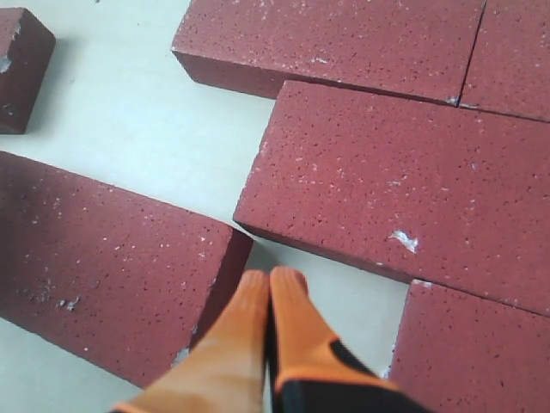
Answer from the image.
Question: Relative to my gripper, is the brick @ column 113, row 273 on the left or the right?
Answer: Confirmed: left.

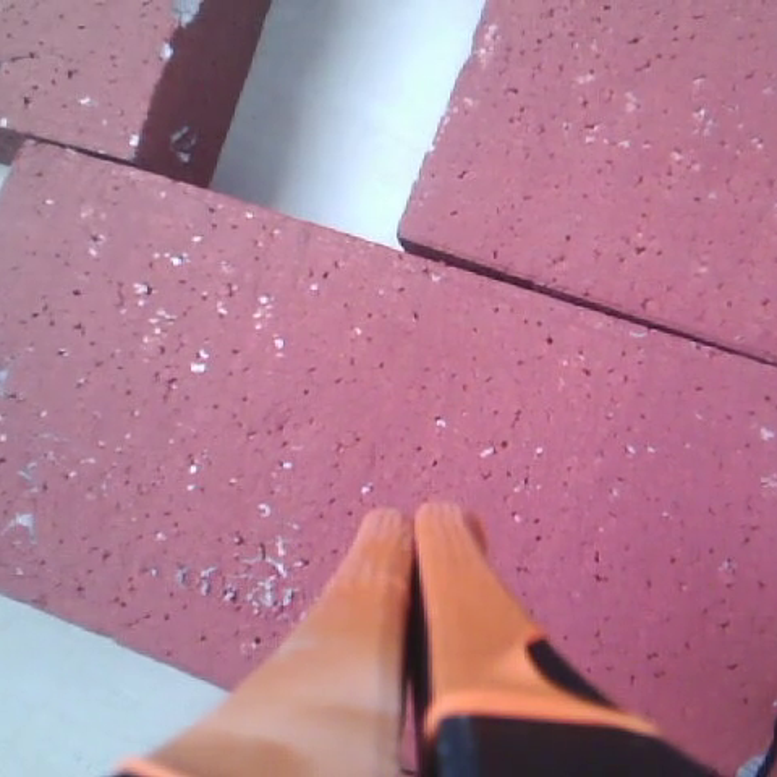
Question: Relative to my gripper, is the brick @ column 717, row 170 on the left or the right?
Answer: Confirmed: right.

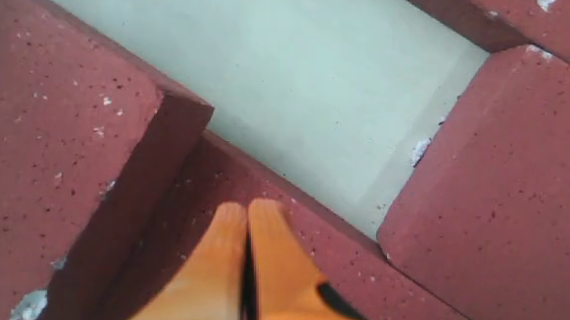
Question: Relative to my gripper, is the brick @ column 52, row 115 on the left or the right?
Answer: Confirmed: left.

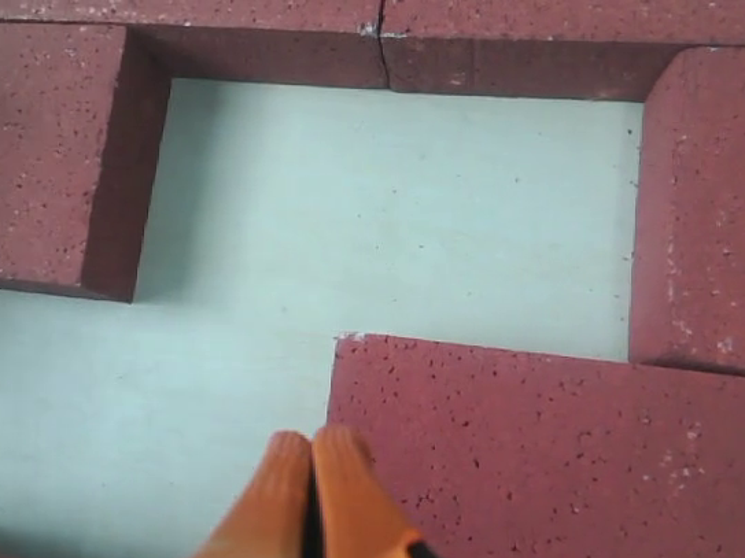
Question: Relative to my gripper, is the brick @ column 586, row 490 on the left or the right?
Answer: Confirmed: right.

